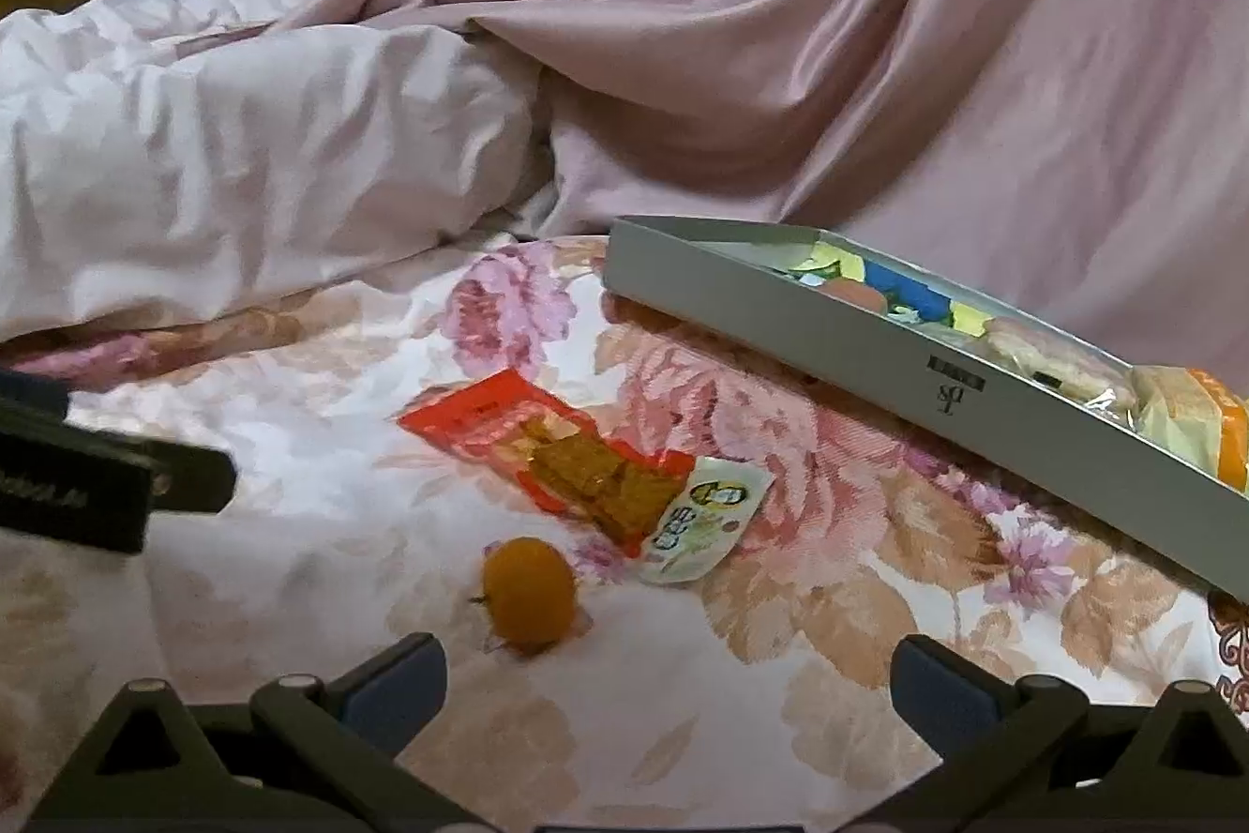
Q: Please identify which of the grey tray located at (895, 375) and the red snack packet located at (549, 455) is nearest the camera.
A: the grey tray
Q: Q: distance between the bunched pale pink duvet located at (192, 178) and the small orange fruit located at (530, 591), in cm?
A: 30 centimeters
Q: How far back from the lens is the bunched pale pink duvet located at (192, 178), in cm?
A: 29 centimeters
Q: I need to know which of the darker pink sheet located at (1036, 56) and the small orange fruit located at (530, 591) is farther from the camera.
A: the darker pink sheet
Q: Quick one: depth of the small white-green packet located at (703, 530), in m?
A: 0.29 meters
